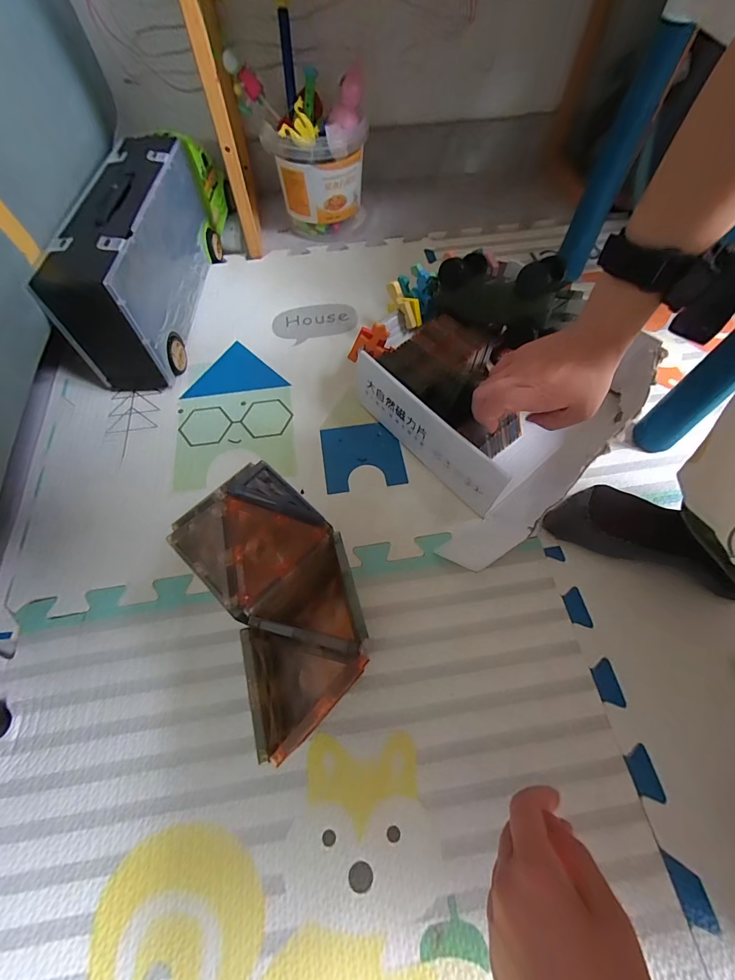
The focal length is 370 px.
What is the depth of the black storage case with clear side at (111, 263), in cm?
52.9
